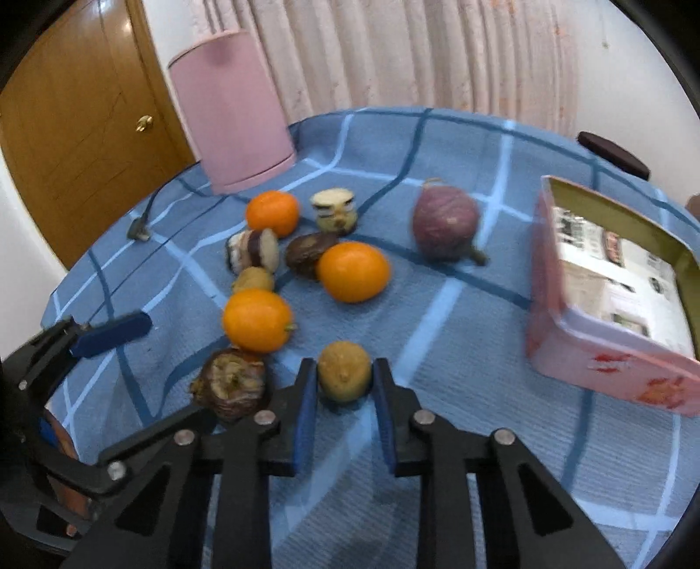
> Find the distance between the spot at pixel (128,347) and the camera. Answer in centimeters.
17.0
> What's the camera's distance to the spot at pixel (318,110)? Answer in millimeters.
829
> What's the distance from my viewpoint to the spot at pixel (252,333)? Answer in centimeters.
13.1
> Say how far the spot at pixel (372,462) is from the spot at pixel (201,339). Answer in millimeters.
131
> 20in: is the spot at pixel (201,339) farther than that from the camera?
no
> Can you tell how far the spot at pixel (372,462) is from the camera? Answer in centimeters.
10.1
